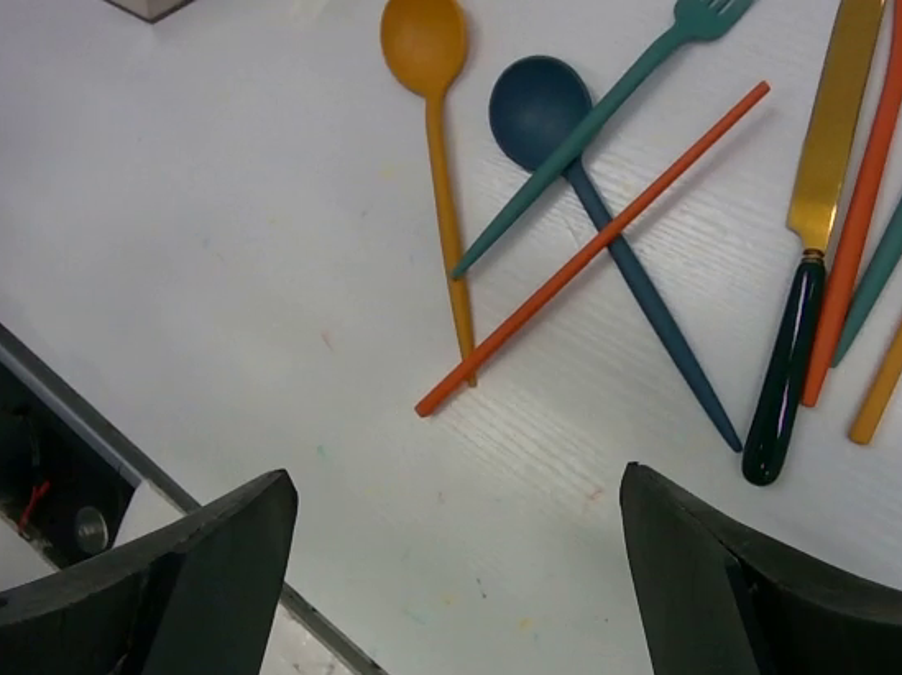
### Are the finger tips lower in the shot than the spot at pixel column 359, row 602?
No.

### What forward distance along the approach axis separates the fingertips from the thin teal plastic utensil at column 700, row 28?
0.180m.

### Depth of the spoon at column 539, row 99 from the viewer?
0.257m.

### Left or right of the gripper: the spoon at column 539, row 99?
Right.

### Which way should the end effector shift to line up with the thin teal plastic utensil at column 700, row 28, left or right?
Right.

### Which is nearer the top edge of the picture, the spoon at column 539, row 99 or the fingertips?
The spoon at column 539, row 99.

